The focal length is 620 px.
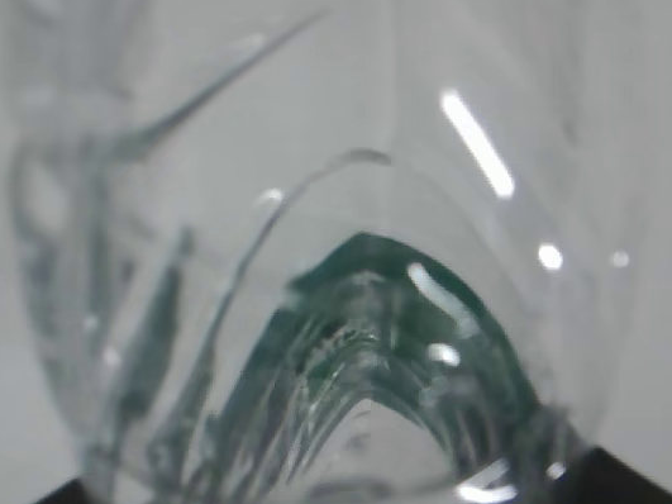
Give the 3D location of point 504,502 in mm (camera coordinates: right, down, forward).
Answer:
(25, 37, 91)

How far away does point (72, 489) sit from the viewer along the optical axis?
76mm

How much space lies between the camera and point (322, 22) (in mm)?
321

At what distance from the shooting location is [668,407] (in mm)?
375

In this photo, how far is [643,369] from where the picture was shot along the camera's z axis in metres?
0.382

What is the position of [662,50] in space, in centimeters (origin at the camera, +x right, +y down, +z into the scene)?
(19.1, -11.8, 36.1)

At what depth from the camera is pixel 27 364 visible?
0.943 ft

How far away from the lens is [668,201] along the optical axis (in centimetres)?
37.5

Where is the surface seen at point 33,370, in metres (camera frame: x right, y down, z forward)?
(-0.139, 0.054, 0.292)

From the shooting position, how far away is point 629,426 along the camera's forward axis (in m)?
0.382

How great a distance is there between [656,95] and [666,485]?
0.759ft

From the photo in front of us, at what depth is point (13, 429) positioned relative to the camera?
0.292 meters

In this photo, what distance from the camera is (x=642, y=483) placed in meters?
0.074
